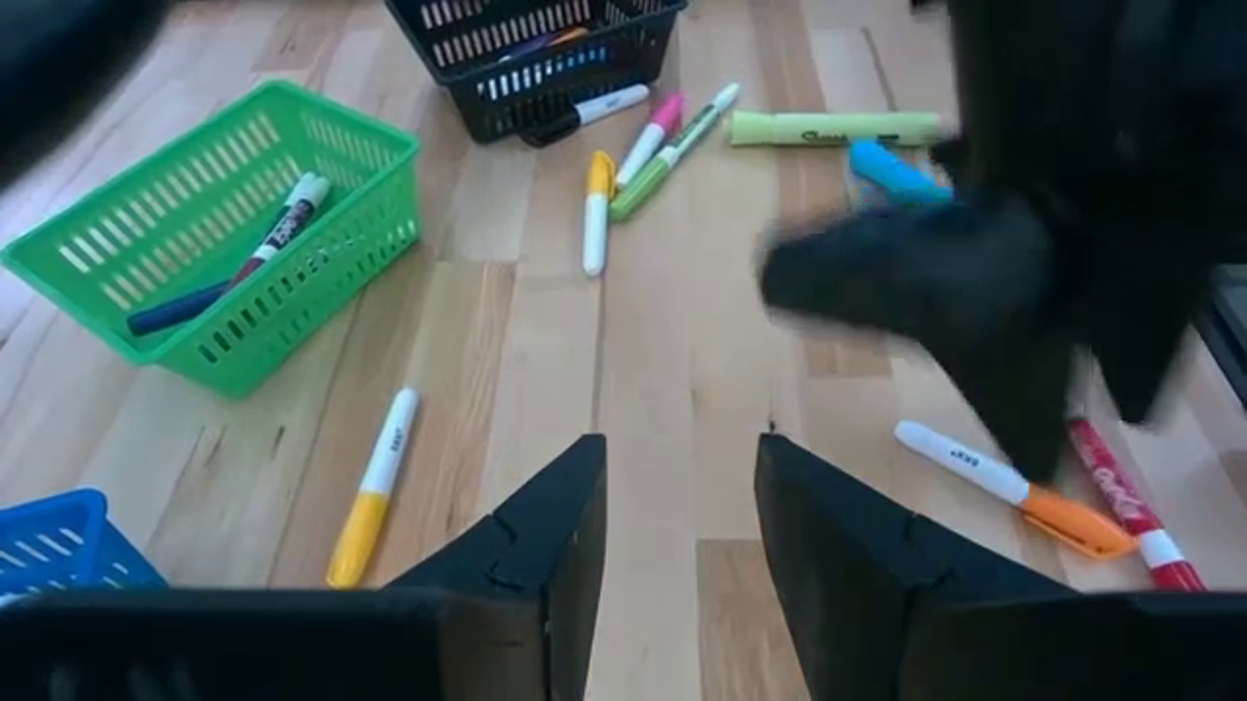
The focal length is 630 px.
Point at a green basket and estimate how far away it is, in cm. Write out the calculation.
Location: (158, 236)
Opposite edges: (162, 150), (320, 322)
Size in pixels = √((320 − 162)² + (322 − 150)²) = 234 px
Physical size ≈ 11.6 cm
Distance = focal length × physical size / size in pixels = 630 × 11.6 / 234 = 31.2 cm
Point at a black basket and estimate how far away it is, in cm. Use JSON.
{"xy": [513, 94], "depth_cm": 36.3}
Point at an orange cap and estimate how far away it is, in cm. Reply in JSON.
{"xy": [1058, 515], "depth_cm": 23.4}
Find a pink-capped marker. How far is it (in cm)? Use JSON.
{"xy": [665, 119], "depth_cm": 37.0}
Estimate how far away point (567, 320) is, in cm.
30.5
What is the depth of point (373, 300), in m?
0.317
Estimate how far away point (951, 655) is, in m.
0.054
